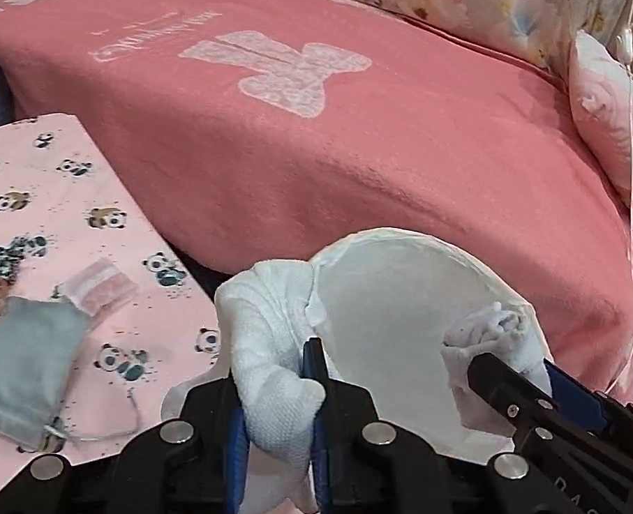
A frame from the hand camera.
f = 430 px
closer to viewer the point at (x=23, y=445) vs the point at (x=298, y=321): the point at (x=298, y=321)
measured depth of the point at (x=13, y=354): 21cm
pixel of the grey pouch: (x=21, y=364)
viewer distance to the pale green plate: pale green plate not found
